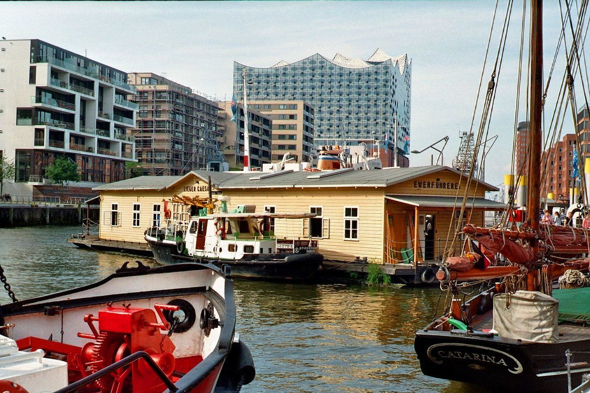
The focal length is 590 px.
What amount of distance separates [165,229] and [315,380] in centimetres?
1992

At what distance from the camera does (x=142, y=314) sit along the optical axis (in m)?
7.10

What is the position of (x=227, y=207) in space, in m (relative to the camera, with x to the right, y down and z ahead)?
(-3.26, 0.52, 28.62)

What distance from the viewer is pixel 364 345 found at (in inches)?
529

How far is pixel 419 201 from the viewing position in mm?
22438

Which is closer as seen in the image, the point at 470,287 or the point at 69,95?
the point at 470,287

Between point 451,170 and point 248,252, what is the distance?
9.28 meters

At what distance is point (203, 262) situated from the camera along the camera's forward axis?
78.1 ft

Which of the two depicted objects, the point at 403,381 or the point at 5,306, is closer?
the point at 5,306

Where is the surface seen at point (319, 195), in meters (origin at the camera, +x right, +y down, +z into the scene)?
(1.04, -0.05, 25.03)

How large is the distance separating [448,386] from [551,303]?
2817mm

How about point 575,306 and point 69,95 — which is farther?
point 69,95

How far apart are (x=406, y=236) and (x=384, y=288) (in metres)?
3.49

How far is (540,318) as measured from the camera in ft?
29.7

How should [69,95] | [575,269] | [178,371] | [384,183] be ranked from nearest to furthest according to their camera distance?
[178,371] < [575,269] < [384,183] < [69,95]

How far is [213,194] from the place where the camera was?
28891 millimetres

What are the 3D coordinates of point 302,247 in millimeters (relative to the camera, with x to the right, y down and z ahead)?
(282, 2011, 23438)

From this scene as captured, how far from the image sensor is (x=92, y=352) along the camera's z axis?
7.33m

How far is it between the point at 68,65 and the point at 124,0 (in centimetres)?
8367

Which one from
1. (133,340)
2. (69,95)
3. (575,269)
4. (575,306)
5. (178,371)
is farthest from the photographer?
(69,95)

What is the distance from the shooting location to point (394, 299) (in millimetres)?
19141

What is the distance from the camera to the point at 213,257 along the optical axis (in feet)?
78.9

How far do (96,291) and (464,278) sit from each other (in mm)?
5916
